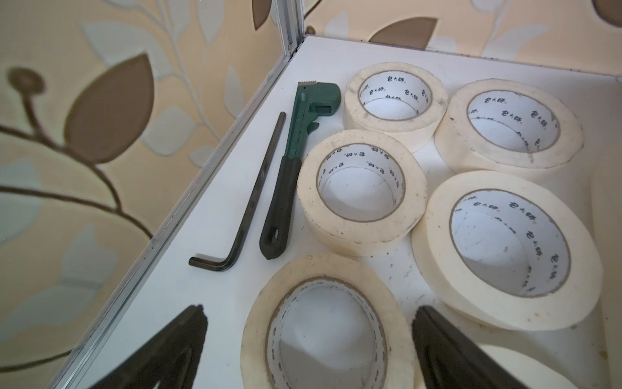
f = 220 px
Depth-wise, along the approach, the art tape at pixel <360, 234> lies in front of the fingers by 8.3 cm.
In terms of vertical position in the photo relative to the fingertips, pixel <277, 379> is further down.
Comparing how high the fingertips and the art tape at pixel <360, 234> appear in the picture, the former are lower.
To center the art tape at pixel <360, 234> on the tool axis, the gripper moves 4.2 cm to the right and 2.0 cm down.
